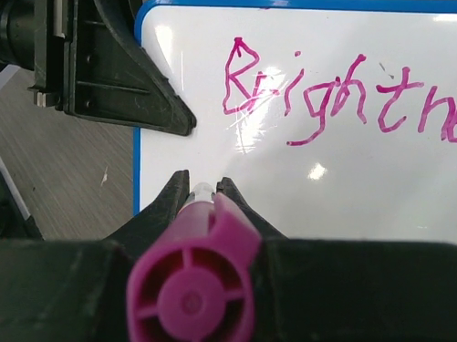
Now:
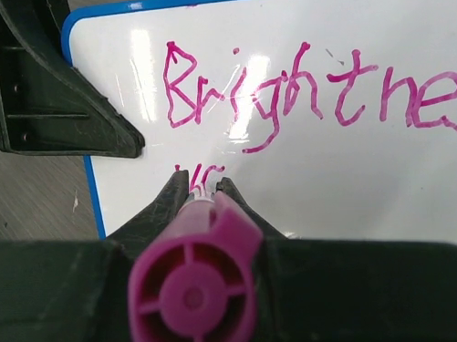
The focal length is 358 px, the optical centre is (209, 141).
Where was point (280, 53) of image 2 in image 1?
[337, 61]
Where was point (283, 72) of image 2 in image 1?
[337, 78]
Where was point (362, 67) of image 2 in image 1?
[409, 82]
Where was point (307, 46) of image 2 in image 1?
[363, 58]
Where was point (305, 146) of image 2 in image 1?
[345, 146]
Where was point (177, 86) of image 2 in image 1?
[236, 77]
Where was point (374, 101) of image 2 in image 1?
[415, 114]
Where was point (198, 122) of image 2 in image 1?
[250, 112]
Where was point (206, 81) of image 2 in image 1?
[265, 76]
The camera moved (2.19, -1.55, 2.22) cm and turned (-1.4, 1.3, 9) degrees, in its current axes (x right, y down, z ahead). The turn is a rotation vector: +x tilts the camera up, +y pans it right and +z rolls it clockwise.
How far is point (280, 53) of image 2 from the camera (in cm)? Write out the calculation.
Match in image 1: (337, 61)
Lens distortion: small
With the camera's turn undone = (337, 61) rotated by (1.4, -1.3, -9) degrees = (314, 34)
Parallax in x = 314 - 280 = 34 px
Pixels from centre = 314 - 209 = 105 px
Depth = (focal length * move right - pixels from centre * move ahead) / parallax = (358 * 2.19 - 105 * 2.22) / 34 = (784.02 - 233.1) / 34 = 550.92 / 34 = 16.2 cm
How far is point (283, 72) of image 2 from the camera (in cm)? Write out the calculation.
Match in image 1: (337, 78)
Lens distortion: small
With the camera's turn undone = (337, 78) rotated by (1.4, -1.3, -9) degrees = (317, 51)
Parallax in x = 317 - 283 = 34 px
Pixels from centre = 317 - 209 = 108 px
Depth = (focal length * move right - pixels from centre * move ahead) / parallax = (358 * 2.19 - 108 * 2.22) / 34 = (784.02 - 239.76) / 34 = 544.26 / 34 = 16.0 cm
